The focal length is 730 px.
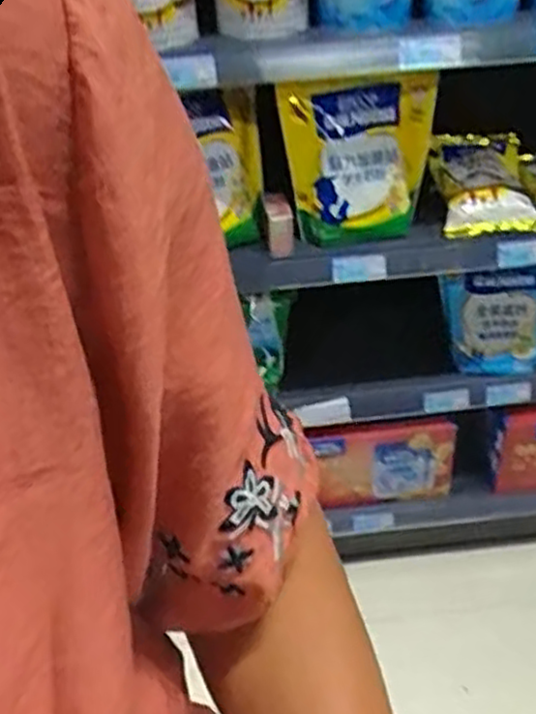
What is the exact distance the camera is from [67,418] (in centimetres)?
19.3

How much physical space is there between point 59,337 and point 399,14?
1.02 meters

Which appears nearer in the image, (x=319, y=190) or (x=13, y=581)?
(x=13, y=581)

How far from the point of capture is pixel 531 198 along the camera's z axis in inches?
48.65

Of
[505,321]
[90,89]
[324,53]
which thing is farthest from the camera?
[505,321]

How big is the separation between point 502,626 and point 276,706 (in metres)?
1.35

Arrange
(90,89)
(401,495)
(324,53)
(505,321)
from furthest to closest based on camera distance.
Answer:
(401,495) > (505,321) > (324,53) > (90,89)

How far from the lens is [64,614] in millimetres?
201

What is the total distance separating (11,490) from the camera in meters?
0.19

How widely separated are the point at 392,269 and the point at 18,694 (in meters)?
1.06

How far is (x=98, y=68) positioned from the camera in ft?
0.60

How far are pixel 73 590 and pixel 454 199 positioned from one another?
115.1 centimetres

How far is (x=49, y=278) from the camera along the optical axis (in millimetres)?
184

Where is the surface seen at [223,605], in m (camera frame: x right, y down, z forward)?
(-0.020, 0.113, 0.324)

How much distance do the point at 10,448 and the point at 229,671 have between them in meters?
0.21

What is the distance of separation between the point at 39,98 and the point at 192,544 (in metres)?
0.17

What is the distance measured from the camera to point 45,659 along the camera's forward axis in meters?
0.20

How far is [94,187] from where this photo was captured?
18.7cm

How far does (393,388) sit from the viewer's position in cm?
138.6

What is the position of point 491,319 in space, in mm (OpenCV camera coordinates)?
(414, -66, 1340)

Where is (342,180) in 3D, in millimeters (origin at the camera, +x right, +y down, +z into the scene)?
(117, -273, 1166)

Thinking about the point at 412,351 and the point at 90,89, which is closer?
the point at 90,89
